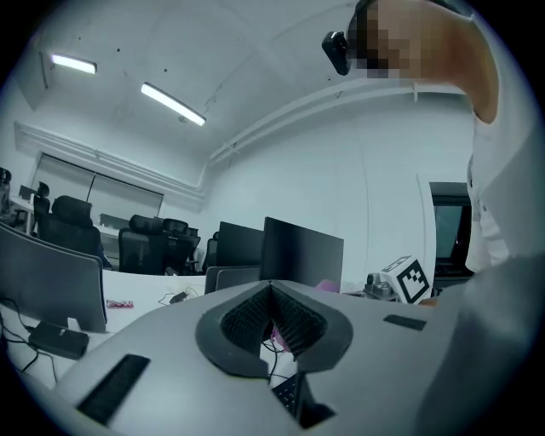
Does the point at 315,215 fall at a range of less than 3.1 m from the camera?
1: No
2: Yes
2: Yes
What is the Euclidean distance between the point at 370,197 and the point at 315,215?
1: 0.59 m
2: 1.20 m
1: 0.59 m
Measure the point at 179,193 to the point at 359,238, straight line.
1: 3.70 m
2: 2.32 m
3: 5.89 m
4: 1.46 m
1: 3.70 m
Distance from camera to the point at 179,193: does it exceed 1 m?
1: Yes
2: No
1: Yes
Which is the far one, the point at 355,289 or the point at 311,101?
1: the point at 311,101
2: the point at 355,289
1: the point at 311,101
